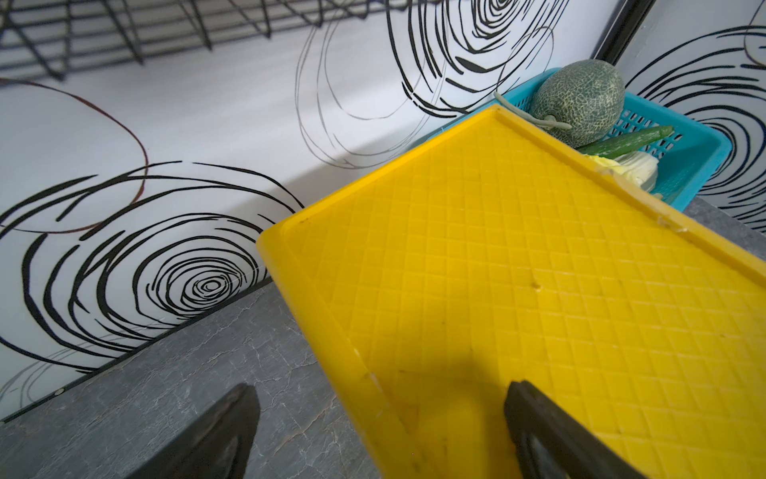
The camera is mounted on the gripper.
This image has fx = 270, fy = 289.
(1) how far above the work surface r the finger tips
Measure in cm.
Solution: 22.5 centimeters
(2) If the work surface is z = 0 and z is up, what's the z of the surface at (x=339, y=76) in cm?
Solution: 19.4 centimeters
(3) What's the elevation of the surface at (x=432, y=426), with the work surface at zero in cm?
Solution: 22.2 centimeters
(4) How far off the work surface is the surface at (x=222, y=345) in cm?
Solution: 0.0 centimeters
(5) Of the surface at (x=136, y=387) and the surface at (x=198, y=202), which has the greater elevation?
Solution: The surface at (x=198, y=202)
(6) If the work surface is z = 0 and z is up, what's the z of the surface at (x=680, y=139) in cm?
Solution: 8.7 centimeters
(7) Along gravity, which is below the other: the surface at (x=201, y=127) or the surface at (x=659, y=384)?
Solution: The surface at (x=201, y=127)
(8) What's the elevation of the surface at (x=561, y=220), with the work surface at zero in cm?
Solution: 22.2 centimeters
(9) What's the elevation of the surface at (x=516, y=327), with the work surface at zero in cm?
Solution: 22.1 centimeters
